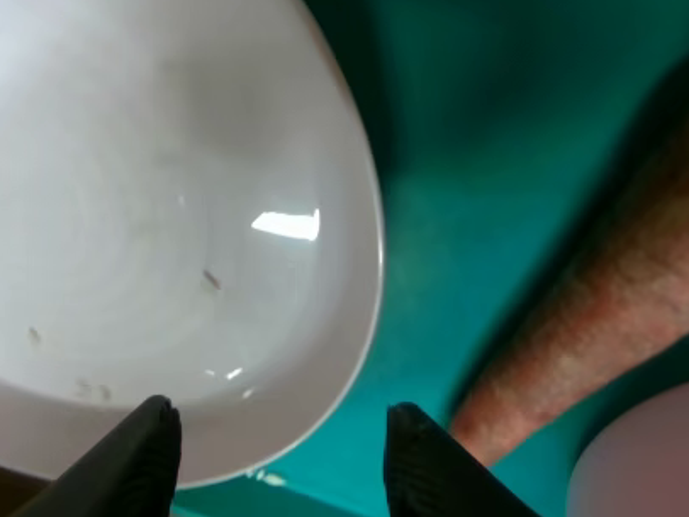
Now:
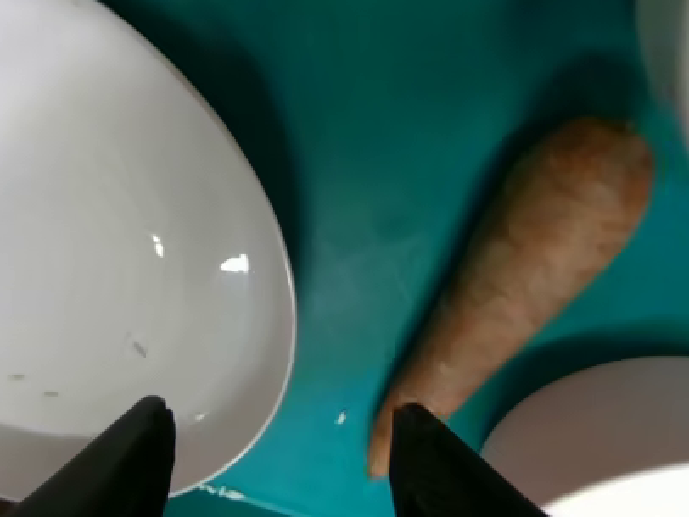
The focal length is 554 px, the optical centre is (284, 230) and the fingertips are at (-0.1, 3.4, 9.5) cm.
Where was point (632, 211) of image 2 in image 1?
out of view
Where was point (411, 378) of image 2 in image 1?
[514, 369]
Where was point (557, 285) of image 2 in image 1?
out of view
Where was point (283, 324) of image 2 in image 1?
[361, 293]
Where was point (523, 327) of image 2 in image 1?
out of view
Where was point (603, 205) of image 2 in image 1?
out of view
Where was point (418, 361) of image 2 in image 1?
[527, 350]
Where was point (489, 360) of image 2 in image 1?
[634, 354]
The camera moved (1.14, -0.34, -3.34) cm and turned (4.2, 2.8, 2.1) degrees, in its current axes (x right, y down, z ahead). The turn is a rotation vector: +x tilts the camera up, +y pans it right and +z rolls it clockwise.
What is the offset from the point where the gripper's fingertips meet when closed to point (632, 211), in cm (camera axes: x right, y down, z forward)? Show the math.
In image 1: out of view, so can't triangulate
Depth ≈ 12.0 cm
Right of the camera = (x - centre x) * depth / focal length = (632 - 284) * 12.0 / 554 = 7.5 cm
Down from the camera = (y - centre y) * depth / focal length = (211 - 230) * 12.0 / 554 = -0.4 cm
Offset = (right, down, depth) - fingertips = (7.5, -0.4, 12.0) - (-0.1, 3.4, 9.5) = (7.6, -3.8, 2.5) cm
Between the fingers? no
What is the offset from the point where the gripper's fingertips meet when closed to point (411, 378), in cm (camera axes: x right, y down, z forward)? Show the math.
In image 1: (514, 369)
Lens distortion: small
Without the rotation = (514, 369) rotated by (-4.2, -2.8, -2.1) degrees = (493, 402)
Disparity in x = 493 - 411 = 82 px
Pixels from centre = 493 - 284 = 209 px
Depth = (focal length * move right - pixels from centre * move ahead) / disparity = (554 * 1.14 - 209 * (-3.34)) / 82 = (631.56 - (-698.06)) / 82 = 1329.62 / 82 = 16.2 cm
Right of the camera = (x - centre x) * depth / focal length = (411 - 284) * 16.2 / 554 = 3.7 cm
Down from the camera = (y - centre y) * depth / focal length = (378 - 230) * 16.2 / 554 = 4.3 cm
Offset = (right, down, depth) - fingertips = (3.7, 4.3, 16.2) - (-0.1, 3.4, 9.5) = (3.8, 0.9, 6.7) cm
Between the fingers? no
